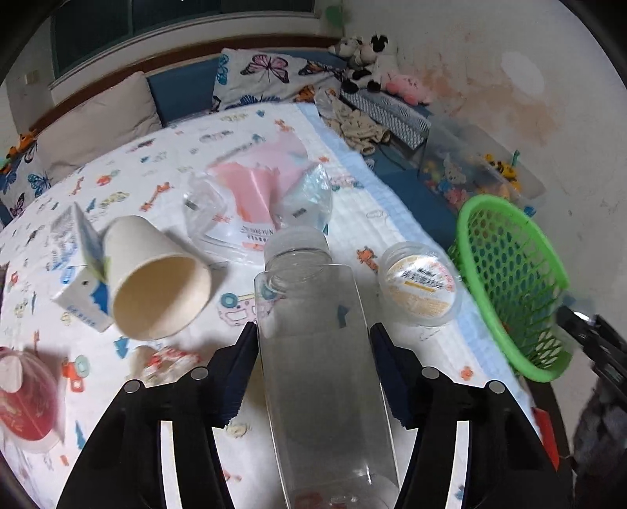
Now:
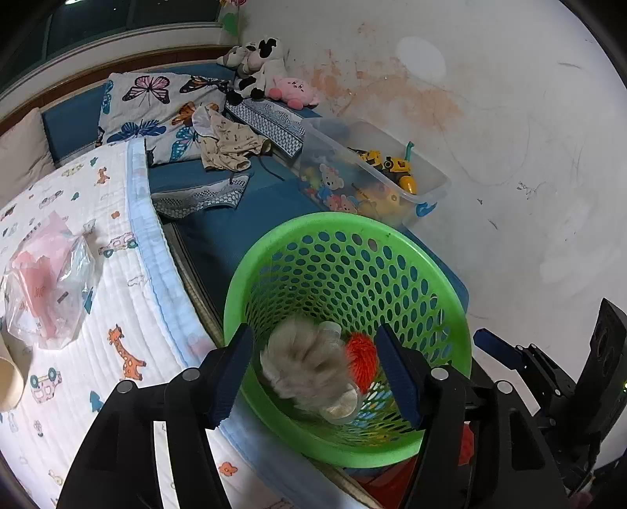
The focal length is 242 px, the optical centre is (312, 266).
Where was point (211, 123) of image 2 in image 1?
[333, 107]
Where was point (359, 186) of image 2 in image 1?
[479, 183]
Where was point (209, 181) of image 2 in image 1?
hidden
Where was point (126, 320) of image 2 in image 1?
[376, 244]
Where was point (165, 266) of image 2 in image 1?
[400, 208]
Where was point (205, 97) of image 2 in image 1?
[323, 82]
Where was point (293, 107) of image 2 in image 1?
[410, 103]
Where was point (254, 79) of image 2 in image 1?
[368, 72]
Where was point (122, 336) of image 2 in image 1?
[374, 256]
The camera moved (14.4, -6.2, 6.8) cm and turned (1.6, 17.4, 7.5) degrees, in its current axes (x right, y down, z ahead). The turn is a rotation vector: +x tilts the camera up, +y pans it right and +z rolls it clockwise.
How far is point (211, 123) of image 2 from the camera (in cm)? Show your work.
Same point in image 1: (333, 107)
Lens distortion: too large to triangulate
Estimated depth ~ 78.5 cm
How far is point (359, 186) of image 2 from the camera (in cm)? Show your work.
Same point in image 1: (479, 183)
Lens distortion: too large to triangulate
Estimated depth ~ 61.4 cm
